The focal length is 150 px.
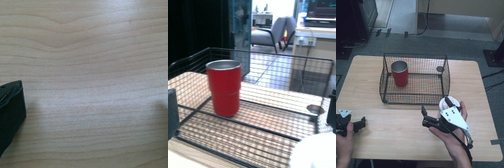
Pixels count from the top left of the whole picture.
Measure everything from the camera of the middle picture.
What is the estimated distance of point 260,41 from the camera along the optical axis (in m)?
3.321

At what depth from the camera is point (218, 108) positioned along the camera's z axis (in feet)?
1.239

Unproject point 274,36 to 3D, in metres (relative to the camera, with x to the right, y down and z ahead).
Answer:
(0.467, -1.031, 3.317)

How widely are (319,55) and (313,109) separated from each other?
1.219 metres

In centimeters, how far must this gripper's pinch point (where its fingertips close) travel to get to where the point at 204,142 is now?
26.6

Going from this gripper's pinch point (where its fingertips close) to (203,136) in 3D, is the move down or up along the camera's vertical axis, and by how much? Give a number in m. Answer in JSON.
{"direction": "down", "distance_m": 0.112}

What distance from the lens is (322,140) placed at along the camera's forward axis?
0.125 meters

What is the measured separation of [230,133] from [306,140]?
25.7 cm

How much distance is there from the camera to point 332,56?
1.494m

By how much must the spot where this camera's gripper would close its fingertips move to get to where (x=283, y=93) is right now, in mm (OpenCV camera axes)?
(107, 24, 423)

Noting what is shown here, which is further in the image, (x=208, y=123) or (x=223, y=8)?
(x=223, y=8)

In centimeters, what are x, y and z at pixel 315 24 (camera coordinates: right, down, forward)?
(69.2, -65.8, 172.6)

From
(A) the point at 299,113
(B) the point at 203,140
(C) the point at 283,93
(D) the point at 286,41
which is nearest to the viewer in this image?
(B) the point at 203,140

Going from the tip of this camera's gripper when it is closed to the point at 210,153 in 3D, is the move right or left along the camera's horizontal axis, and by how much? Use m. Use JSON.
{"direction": "left", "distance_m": 0.085}

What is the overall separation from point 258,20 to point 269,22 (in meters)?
0.339

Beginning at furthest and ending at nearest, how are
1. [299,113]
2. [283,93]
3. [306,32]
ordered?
[306,32] > [283,93] > [299,113]

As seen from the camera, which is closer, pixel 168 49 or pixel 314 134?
pixel 314 134

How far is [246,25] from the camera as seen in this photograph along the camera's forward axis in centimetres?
184.1

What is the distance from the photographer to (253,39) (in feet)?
10.998

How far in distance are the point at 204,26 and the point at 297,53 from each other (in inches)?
36.96

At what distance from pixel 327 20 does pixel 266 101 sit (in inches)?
65.50

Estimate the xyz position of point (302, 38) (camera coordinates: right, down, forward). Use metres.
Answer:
(0.477, -0.440, 1.501)

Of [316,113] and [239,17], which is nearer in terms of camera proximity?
[316,113]

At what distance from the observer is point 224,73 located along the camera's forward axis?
331mm

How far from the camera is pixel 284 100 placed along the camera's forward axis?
0.493 m

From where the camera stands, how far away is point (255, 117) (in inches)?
16.17

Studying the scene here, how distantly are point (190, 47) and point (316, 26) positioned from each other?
1.326m
